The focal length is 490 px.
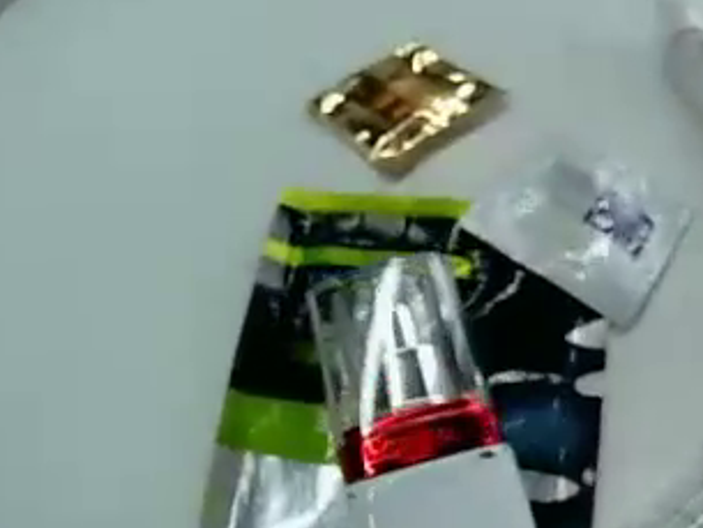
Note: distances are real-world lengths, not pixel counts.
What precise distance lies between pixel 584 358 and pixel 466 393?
5.4 centimetres

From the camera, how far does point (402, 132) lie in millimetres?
193

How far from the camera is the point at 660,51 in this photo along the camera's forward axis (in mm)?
196

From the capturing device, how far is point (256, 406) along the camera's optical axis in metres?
0.147

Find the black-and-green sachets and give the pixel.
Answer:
[312, 390]

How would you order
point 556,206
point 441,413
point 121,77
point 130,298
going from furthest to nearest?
1. point 121,77
2. point 130,298
3. point 556,206
4. point 441,413

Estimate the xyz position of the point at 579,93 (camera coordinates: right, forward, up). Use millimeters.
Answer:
(92, 188, 79)

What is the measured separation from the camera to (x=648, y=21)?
0.688 feet

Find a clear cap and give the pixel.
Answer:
(397, 340)

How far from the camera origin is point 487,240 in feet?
0.519

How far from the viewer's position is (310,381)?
0.147 metres

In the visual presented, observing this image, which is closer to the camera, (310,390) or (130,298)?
(310,390)

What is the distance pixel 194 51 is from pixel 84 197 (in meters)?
0.105

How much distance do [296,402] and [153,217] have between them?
0.113 metres

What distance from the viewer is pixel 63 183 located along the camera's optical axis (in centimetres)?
24.2

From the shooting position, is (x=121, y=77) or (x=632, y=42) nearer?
(x=632, y=42)

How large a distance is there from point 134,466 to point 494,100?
0.198m

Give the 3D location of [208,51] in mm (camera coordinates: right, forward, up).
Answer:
(-88, 261, 127)

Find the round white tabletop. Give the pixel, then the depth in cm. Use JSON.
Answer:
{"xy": [93, 252], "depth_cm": 20.7}

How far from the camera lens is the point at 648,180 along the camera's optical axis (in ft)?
0.524
